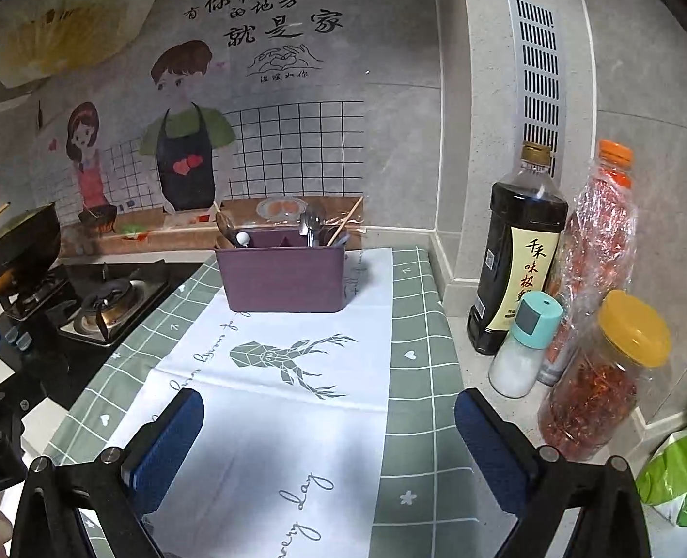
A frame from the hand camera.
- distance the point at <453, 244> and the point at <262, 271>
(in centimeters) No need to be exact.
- 28 centimeters
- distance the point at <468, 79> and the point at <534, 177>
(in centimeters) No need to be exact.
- 15 centimeters
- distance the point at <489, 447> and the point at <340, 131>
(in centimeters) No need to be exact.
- 55 centimeters
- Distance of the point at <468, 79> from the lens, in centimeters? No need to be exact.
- 29 centimeters
